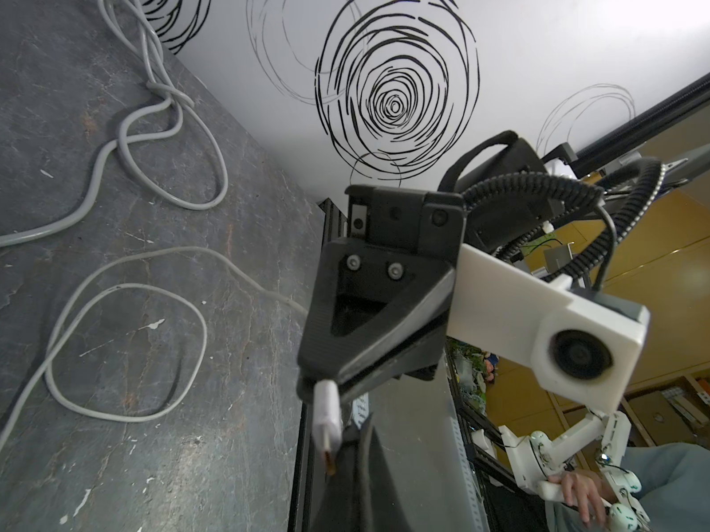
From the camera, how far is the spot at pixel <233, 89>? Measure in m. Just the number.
0.570
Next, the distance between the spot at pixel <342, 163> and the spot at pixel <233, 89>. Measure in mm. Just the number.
245
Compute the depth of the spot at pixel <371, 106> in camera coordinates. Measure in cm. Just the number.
59.4
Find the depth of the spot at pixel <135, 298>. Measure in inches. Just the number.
10.6
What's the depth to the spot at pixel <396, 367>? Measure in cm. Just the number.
11.6
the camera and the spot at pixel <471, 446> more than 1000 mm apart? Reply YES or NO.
NO
